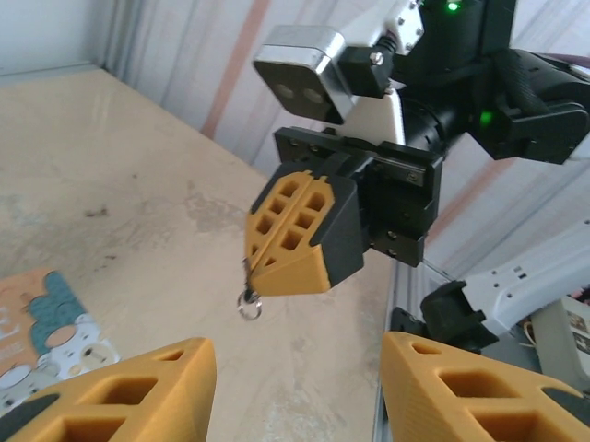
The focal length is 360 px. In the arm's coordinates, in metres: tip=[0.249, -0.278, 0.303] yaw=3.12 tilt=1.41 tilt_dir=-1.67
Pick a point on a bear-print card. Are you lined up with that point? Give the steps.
Bear-print card: pixel (52, 343)
Going straight down, the gripper lands: below the image
Gap right in the image ≈ -0.095 m
Gap up in the image ≈ 0.101 m
Image right, in the arm's axes = (cos(yaw), sin(yaw)) = (cos(3.12), sin(3.12)) = (-1.000, 0.022)
Image up, in the arm's axes = (-sin(yaw), cos(yaw)) = (-0.022, -1.000)
Move = gap right * image right + gap up * image up = -0.095 * (-1.000, 0.022) + 0.101 * (-0.022, -1.000) = (0.093, -0.103) m
Target = tip + move = (0.249, -0.278) + (0.093, -0.103) = (0.342, -0.381) m
Length of the move = sqrt(0.093^2 + (-0.103)^2) = 0.139 m
Lined up (within 0.02 m)? 0.139 >= 0.02, so no
